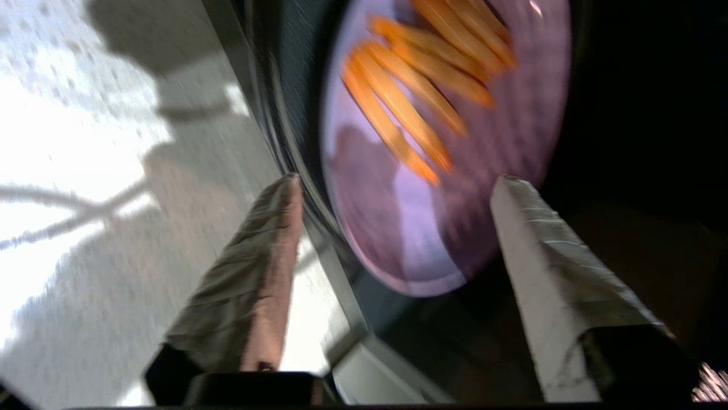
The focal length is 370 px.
Prompt: Point x=133, y=304 further away than point x=137, y=17? (yes/no)
Response: yes

Prompt: Compare the depth of point x=325, y=347 and point x=101, y=297; which is closer to the camera?
Response: point x=101, y=297

Prompt: What's the range from the camera to point x=123, y=248 in mm? Digits only.
Response: 197

Prompt: How far away does point x=35, y=76 sit from the point where this was shot in mm? Digits only.
Response: 154

Prompt: Work out how far point x=33, y=167 is from point x=133, y=304. Use mm. Digits only.
Response: 88

Prompt: What is the Euclidean distance between point x=137, y=17 and point x=325, y=347 in mm? Digits only.
Response: 261

Prompt: Report the point-to-point distance between point x=35, y=76 and point x=101, y=297. Use mm. Digits only.
Response: 111

